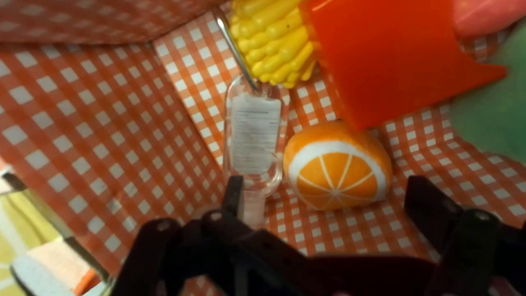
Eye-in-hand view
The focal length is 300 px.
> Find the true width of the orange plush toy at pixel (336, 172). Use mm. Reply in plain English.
The orange plush toy at pixel (336, 172) is approximately 60 mm in width.
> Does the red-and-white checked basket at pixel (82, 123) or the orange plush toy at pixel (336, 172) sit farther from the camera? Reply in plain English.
Between the red-and-white checked basket at pixel (82, 123) and the orange plush toy at pixel (336, 172), the object deeper in the scene is the orange plush toy.
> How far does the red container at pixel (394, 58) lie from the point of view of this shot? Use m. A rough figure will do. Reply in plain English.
From the lens, the red container at pixel (394, 58) is about 0.13 m away.
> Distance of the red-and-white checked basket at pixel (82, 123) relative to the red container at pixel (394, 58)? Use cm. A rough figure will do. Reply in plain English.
In the real scene, the red container at pixel (394, 58) and the red-and-white checked basket at pixel (82, 123) are separated by 14 cm, point to point.
